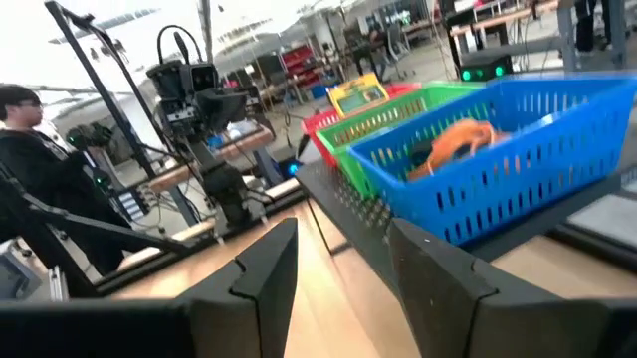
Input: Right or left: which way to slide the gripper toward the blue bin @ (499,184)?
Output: right
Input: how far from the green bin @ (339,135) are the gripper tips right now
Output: approx. 10.8 inches
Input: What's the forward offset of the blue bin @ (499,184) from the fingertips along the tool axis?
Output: approx. 2.9 inches
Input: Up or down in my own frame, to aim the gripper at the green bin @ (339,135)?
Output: down
